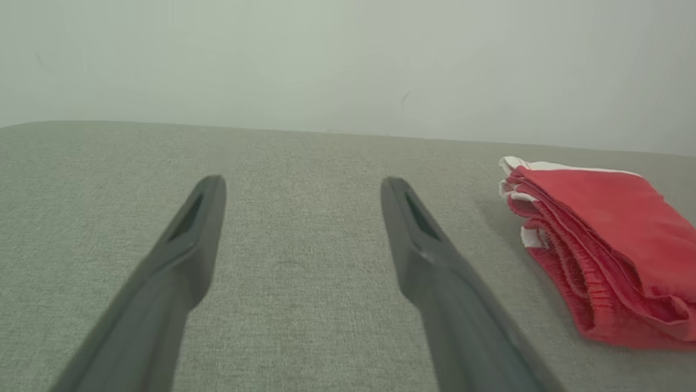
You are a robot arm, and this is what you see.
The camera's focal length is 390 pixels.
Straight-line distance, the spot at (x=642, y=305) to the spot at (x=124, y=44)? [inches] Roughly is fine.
26
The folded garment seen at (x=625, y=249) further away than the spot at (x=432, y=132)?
no
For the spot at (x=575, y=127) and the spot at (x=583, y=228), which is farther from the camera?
spot at (x=575, y=127)
